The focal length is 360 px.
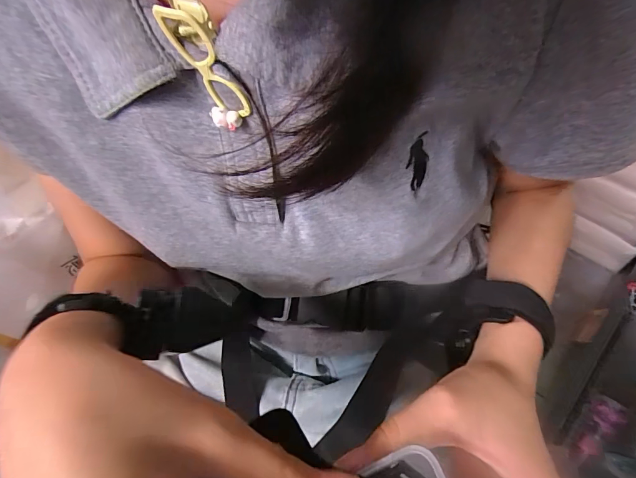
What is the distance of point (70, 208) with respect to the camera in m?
0.29

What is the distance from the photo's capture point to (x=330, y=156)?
15.8 centimetres

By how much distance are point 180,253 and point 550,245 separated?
26.8 cm

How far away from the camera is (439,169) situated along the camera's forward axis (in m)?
0.20

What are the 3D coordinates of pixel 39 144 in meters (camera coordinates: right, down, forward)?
(-0.158, -0.054, 0.212)

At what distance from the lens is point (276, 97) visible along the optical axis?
0.552ft

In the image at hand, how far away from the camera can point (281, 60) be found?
0.14 metres

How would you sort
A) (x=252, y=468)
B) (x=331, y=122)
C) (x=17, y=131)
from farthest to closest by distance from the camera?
(x=17, y=131) → (x=331, y=122) → (x=252, y=468)

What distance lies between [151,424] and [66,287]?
0.44 m

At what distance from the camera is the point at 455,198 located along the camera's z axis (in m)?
0.21

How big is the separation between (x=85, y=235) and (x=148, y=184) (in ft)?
0.40

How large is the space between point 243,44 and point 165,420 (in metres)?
0.13

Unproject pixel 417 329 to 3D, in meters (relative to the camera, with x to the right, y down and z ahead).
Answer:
(0.080, 0.072, 0.288)

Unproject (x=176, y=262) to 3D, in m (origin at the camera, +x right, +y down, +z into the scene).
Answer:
(-0.093, 0.015, 0.244)

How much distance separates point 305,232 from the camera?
8.46 inches

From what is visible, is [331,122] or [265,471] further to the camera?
[331,122]

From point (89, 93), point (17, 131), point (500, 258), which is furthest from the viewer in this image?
point (500, 258)

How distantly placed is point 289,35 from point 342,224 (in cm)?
10.9

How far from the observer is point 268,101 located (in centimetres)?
17.1

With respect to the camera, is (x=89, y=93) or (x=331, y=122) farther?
(x=89, y=93)

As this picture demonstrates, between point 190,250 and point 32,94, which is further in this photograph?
point 190,250

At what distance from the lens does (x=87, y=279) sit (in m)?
0.30

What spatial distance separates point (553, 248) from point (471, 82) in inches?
6.99
